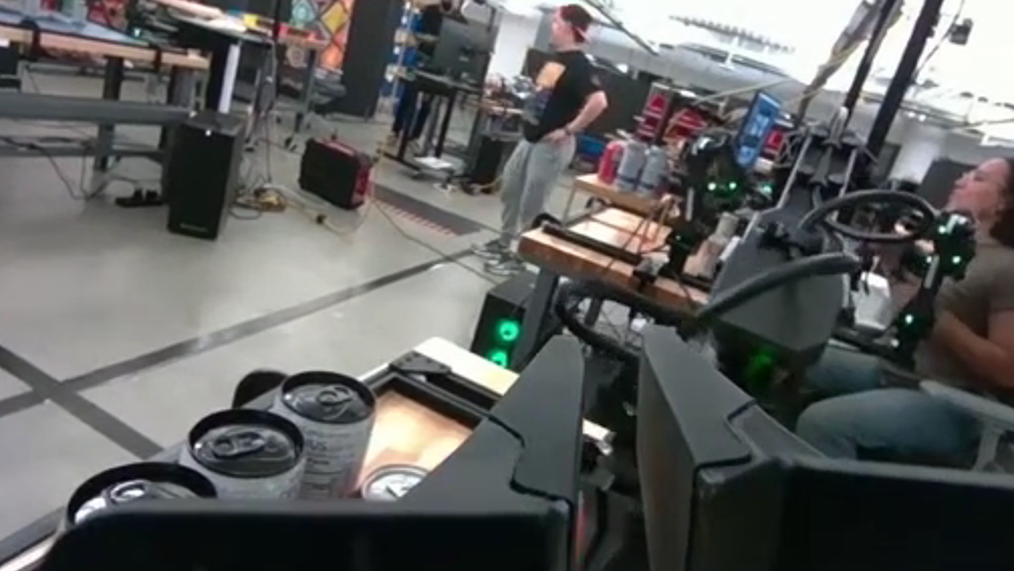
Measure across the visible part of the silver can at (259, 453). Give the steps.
Physical span ≈ 5.4 cm
Edge pixels: (182, 453), (303, 453)
Span in pixels = 303 − 182 = 121 px
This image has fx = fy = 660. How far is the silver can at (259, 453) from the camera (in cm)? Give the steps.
Depth = focal length × physical span / span in pixels = 660 × 5.4 / 121 = 29.5 cm
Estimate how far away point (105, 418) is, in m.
1.93
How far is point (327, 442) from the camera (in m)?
0.35
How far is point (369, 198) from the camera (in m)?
5.11
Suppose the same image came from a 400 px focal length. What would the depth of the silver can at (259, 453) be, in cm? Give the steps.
Depth = focal length × physical span / span in pixels = 400 × 5.4 / 121 = 17.9 cm
